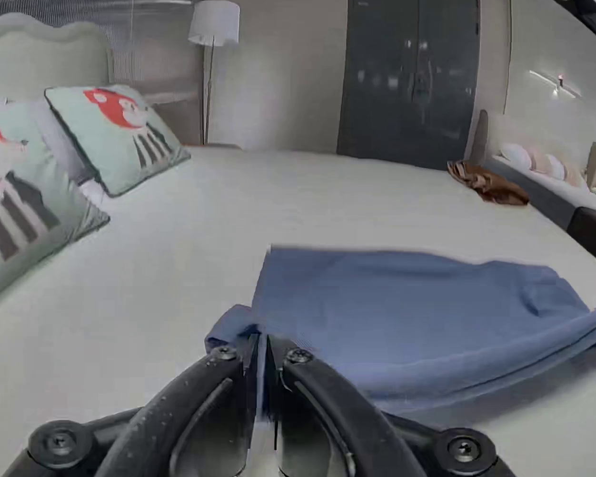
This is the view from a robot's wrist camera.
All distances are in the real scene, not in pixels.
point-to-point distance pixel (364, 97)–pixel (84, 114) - 244.0 cm
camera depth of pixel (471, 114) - 235.1 cm
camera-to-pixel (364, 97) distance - 236.6 cm
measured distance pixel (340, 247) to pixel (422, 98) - 261.6 cm
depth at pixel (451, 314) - 32.5 cm
